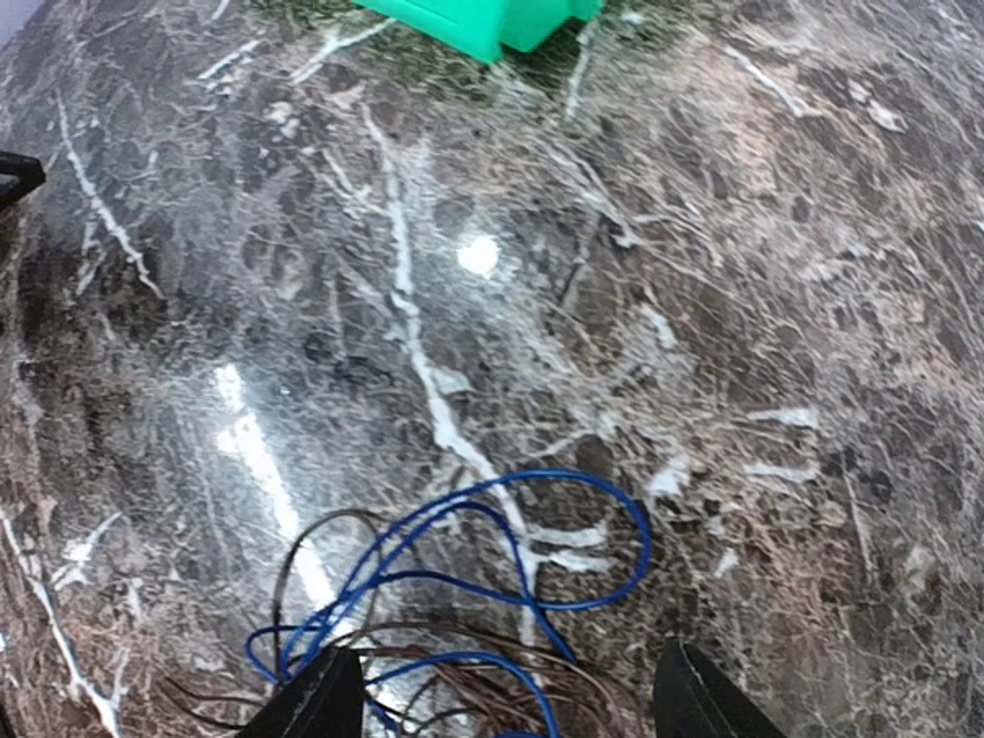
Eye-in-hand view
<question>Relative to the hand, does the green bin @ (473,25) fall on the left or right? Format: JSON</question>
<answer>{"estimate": "left"}</answer>
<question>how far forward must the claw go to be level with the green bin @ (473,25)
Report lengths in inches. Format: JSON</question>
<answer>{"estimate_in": 5.4}</answer>
